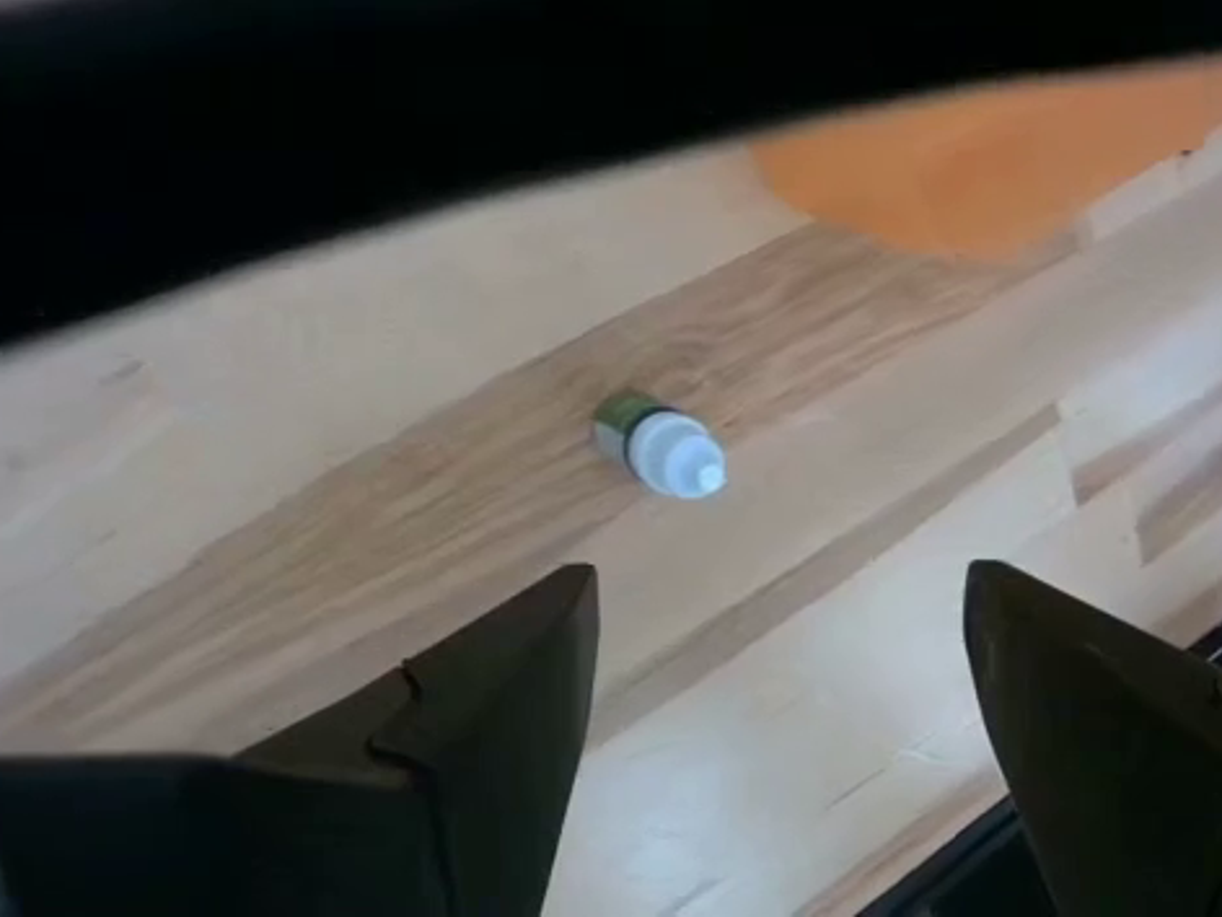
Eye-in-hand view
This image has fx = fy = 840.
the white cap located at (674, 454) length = 24mm
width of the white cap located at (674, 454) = 16mm
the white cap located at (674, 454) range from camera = 180mm
